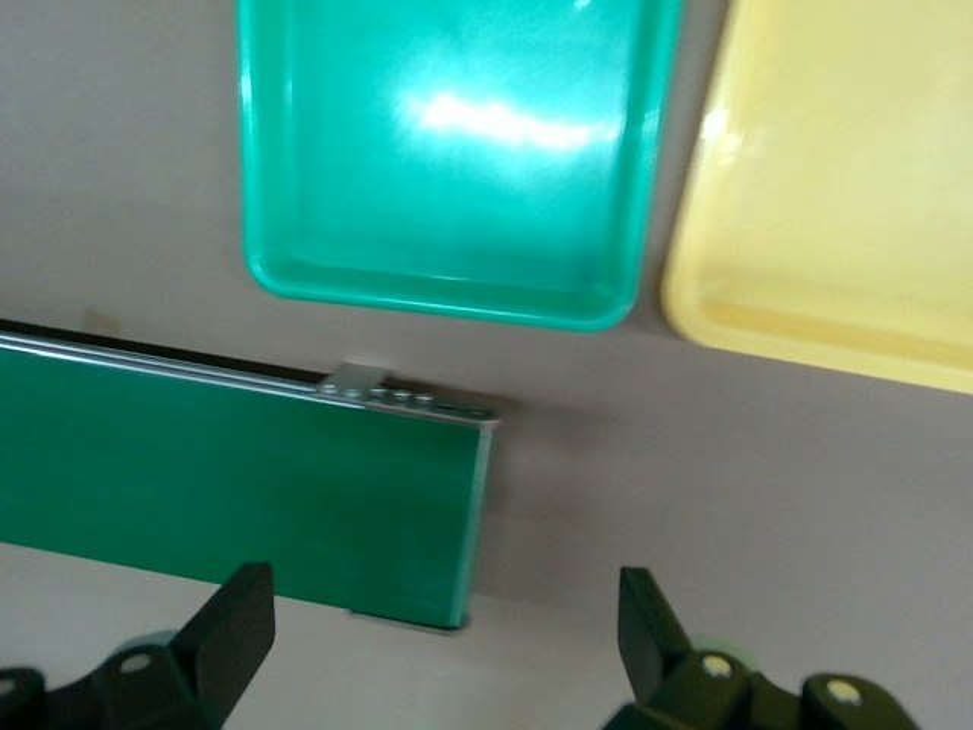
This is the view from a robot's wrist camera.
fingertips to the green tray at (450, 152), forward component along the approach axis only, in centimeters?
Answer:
22.8 centimeters.
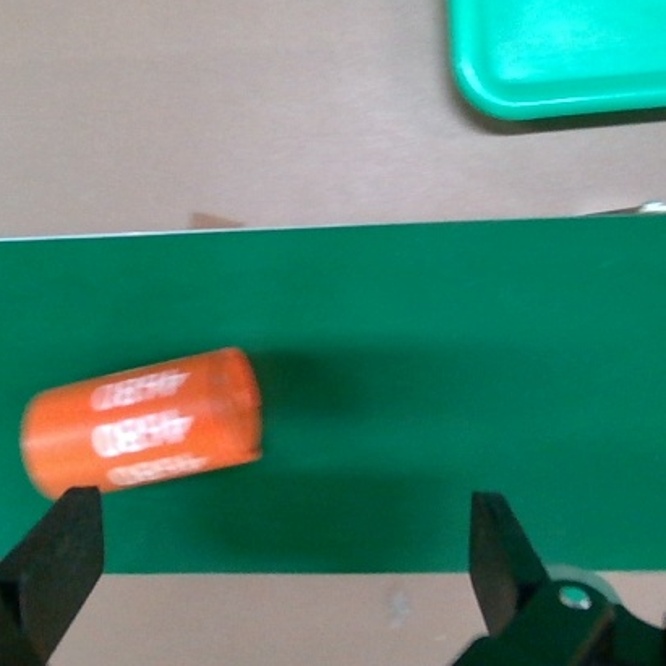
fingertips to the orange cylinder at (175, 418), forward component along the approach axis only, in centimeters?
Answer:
5.7 centimeters.
